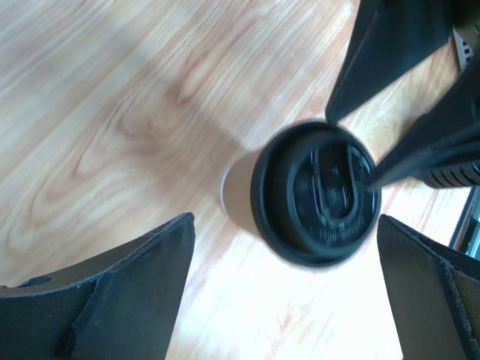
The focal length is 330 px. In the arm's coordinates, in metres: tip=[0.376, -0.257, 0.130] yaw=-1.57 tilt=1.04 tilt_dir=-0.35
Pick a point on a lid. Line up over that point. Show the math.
Lid: at (315, 193)
Going straight down, the gripper lands at: (261, 221)
Offset right in the image ≈ 0.025 m
Offset up in the image ≈ 0.015 m
Image right, in the arm's axes = (cos(yaw), sin(yaw)) = (cos(-1.57), sin(-1.57)) = (0.001, -1.000)
Image up, in the arm's axes = (-sin(yaw), cos(yaw)) = (1.000, 0.001)
Move = offset right × image right + offset up × image up = 0.025 × (0.001, -1.000) + 0.015 × (1.000, 0.001) = (0.015, -0.025) m
New position = tip + move = (0.376, -0.257) + (0.015, -0.025) = (0.391, -0.282) m
Distance to move = √(0.015² + (-0.025)²) = 0.029 m
Lined up to begin with (within 0.02 m)? 0.029 ≥ 0.02, so no
